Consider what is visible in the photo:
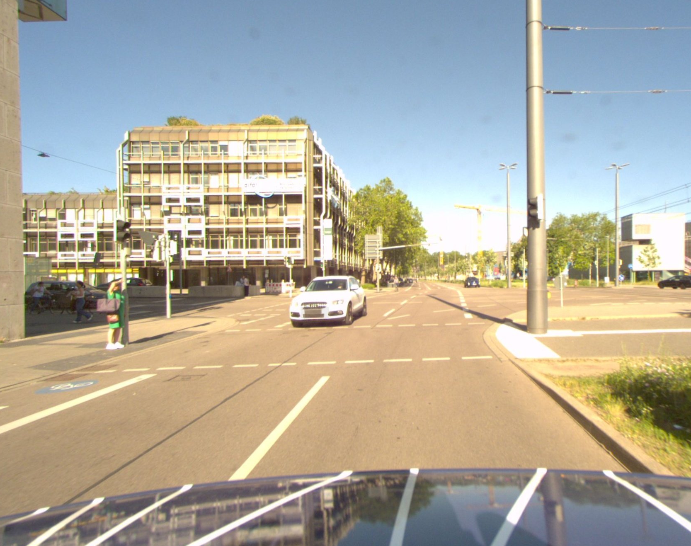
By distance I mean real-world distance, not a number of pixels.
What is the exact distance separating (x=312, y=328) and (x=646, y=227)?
251 feet

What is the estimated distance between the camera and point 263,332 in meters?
12.9

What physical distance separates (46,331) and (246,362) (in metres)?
10.7

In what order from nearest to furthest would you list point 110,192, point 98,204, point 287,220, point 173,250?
point 173,250
point 287,220
point 98,204
point 110,192

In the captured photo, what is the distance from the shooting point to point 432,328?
1145 cm

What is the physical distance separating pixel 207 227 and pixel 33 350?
41.8 meters

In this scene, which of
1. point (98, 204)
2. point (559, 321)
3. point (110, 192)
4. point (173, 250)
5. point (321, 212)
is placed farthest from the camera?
point (110, 192)

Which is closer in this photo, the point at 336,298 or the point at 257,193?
the point at 336,298

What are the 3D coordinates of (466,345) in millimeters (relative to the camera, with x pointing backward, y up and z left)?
(-8138, -1627, -2772)

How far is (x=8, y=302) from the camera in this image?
12.1 meters

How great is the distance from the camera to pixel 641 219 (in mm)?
62462

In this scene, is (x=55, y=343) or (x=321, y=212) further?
(x=321, y=212)

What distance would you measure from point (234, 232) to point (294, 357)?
149 feet

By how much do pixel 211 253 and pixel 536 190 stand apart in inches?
1902

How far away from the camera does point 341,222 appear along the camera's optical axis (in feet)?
196

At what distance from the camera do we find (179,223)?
5173cm

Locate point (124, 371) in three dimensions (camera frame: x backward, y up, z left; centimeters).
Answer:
(-857, -200, 433)

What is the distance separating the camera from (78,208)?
5844 centimetres

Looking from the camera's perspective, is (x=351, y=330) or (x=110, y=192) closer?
(x=351, y=330)

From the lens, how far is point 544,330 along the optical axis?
8.12 m

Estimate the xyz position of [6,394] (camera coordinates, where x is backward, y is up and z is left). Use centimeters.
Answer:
(-730, -199, 540)

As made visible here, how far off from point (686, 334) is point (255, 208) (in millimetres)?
50007

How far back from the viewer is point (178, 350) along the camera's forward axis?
10.6m
